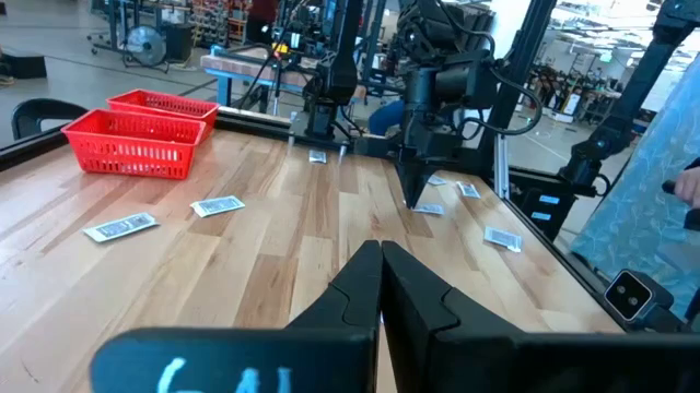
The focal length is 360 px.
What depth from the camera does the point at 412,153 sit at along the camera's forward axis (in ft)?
1.70

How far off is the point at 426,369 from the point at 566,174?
0.89 m

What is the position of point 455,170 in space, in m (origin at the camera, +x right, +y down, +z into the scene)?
(0.234, -0.067, 0.807)

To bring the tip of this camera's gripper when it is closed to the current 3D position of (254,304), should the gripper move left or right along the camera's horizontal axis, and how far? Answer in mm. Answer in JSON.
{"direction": "left", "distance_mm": 99}

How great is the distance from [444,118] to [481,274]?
0.735 ft

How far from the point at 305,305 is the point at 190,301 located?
0.330 ft

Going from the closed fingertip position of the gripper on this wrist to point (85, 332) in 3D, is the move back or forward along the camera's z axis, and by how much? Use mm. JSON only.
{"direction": "forward", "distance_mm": 149}

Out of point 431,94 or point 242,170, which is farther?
point 242,170

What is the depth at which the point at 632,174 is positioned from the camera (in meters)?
1.60

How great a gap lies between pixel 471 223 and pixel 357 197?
190 mm

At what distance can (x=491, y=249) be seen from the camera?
50.7 cm

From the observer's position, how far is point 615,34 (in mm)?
3209

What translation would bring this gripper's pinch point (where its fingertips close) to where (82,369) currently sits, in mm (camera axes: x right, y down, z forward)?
(-190, 94, 124)

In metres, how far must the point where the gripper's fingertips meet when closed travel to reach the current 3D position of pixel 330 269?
0.29

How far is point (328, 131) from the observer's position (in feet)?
2.44

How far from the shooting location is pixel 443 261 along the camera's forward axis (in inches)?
17.75

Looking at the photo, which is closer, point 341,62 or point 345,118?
point 341,62

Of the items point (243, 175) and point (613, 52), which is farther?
point (613, 52)

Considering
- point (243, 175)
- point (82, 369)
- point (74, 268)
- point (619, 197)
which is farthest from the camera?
point (619, 197)

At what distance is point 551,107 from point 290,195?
378.7cm

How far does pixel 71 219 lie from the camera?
0.37 meters

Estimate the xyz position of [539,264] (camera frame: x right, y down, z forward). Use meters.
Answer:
(0.262, 0.090, 0.493)

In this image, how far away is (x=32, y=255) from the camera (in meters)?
0.31

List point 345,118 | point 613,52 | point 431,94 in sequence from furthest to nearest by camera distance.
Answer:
point 613,52
point 345,118
point 431,94

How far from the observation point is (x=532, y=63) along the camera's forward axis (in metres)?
0.71

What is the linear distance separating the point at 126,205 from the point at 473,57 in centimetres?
46.2

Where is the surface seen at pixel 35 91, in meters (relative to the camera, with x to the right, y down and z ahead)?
(-2.521, -0.869, 2.787)
